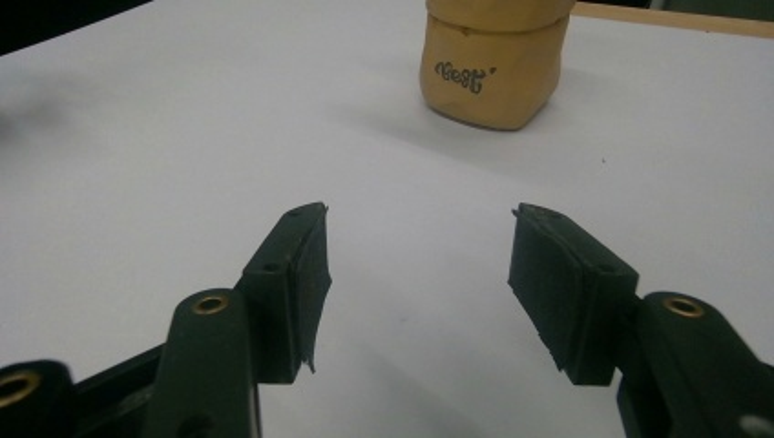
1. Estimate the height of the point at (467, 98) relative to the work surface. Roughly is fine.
roughly 1 inch
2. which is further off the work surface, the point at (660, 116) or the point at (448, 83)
the point at (448, 83)
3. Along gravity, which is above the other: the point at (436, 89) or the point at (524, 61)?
the point at (524, 61)
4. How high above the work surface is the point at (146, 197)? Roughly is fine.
roughly 0 inches
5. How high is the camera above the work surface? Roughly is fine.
roughly 6 inches
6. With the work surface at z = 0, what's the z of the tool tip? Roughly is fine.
roughly 2 inches
